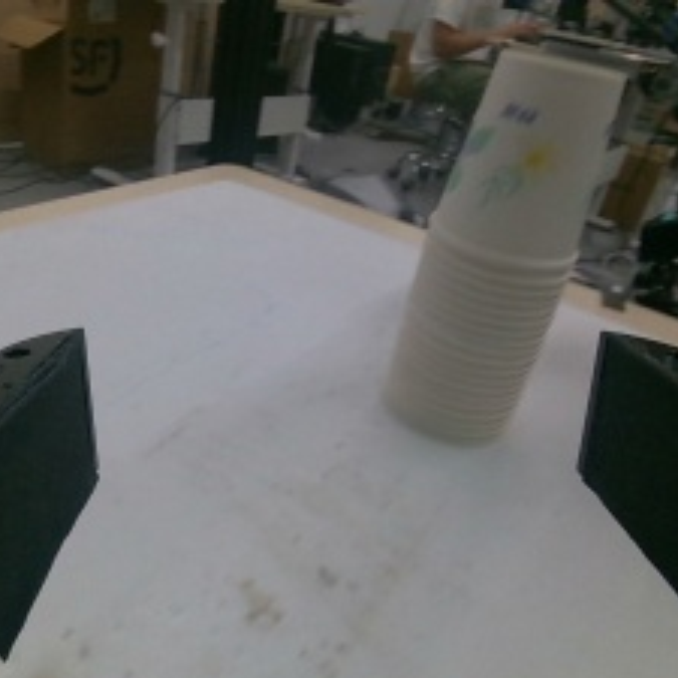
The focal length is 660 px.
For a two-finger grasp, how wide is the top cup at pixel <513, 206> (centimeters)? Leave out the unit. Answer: 5.8
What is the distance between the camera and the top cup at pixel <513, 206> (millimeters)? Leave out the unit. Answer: 282
